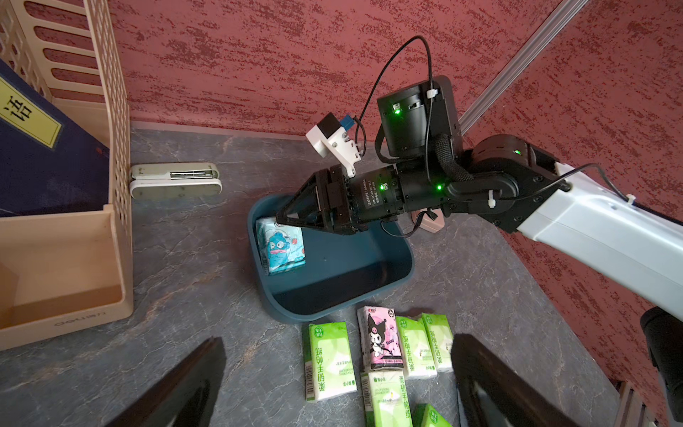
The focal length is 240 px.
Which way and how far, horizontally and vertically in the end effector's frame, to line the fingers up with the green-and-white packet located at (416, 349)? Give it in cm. It's 11.0 cm right and 22.8 cm down.
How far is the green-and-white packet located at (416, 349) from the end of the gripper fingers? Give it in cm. 29.9 cm away.
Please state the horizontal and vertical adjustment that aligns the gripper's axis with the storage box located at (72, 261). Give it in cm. Move the gripper 25.8 cm left and 5.7 cm down.
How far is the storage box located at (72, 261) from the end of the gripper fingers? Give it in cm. 29.2 cm away.
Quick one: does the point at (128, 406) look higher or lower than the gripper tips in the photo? The point at (128, 406) is lower in the photo.
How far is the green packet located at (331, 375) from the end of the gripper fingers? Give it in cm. 22.0 cm away.
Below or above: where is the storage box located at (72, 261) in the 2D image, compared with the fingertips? The storage box located at (72, 261) appears above the fingertips in the 2D image.
